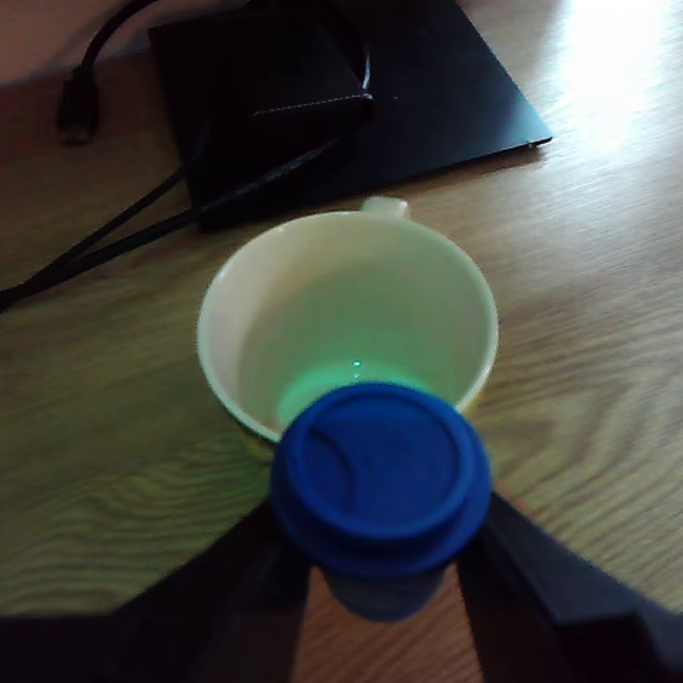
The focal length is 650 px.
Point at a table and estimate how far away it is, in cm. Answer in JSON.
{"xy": [636, 357], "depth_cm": 25.4}
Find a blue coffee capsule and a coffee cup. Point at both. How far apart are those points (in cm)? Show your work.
Blue coffee capsule: at (378, 484), depth ≈ 9.1 cm
Coffee cup: at (345, 321), depth ≈ 22.4 cm
Difference across the image ≈ 2.8 cm
Depth difference = 22.4 - 9.1 = 13.3 cm
Distance = √(difference across the image² + depth difference²) = √(2.8² + 13.3²) = 13.6 cm
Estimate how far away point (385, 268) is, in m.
0.207
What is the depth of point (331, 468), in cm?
9.3
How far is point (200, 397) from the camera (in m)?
0.255
